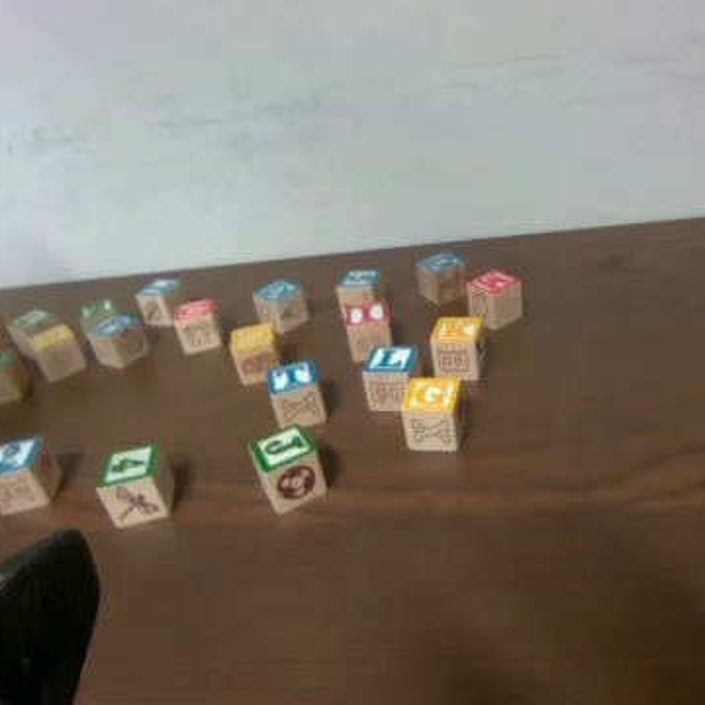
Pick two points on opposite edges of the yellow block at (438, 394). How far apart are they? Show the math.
Physical size ≈ 3.0 cm
Edge pixels: (406, 394), (459, 394)
Apparent size = 459 − 406 = 53 px
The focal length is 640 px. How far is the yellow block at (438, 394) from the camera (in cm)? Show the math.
Depth = focal length × physical size ÷ apparent size = 640 × 3.0 ÷ 53 = 36.2 cm
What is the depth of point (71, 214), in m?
0.632
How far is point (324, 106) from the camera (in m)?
0.557
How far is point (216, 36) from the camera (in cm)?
53.4
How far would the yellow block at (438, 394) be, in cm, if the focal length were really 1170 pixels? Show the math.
Depth = focal length × physical size ÷ apparent size = 1170 × 3.0 ÷ 53 = 66.2 cm
